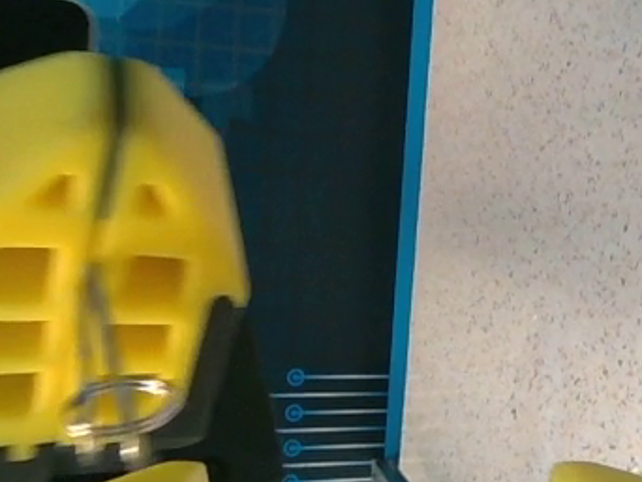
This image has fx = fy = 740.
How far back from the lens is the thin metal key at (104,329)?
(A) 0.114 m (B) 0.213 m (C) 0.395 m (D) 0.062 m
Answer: (A)
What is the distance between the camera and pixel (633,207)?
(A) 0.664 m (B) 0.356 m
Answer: (B)
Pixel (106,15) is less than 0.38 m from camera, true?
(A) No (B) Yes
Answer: (A)
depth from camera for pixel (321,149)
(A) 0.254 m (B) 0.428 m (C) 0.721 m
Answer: (C)
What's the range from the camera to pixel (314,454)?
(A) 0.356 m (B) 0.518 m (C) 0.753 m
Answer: (C)
